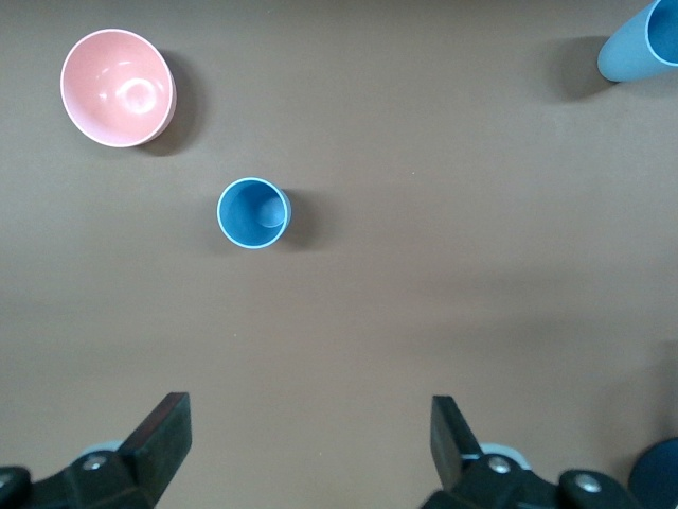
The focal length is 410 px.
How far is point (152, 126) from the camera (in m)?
0.526
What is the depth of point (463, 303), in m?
0.575
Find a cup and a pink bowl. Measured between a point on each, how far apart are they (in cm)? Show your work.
Cup: at (252, 207), depth ≈ 55.0 cm
Pink bowl: at (119, 94), depth ≈ 52.7 cm
Gap in the image plane ≈ 22.2 cm
Depth gap = 55.0 − 52.7 = 2.3 cm
Straight-line distance = √(gap in the image plane² + depth gap²) = √(22.2² + 2.3²) = 22.3 cm
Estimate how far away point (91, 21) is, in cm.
52.7
